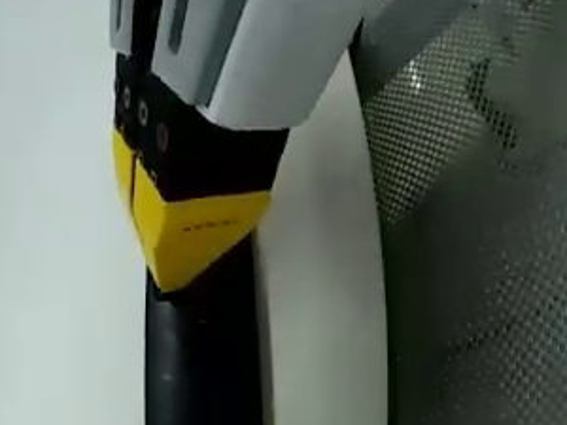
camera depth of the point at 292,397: 13.2 cm
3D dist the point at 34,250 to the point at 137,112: 9.5 cm
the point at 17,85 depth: 18.5 cm
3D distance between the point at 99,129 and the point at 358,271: 13.5 cm
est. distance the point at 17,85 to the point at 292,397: 21.6 cm
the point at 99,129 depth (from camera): 17.6 cm
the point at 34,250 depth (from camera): 14.2 cm
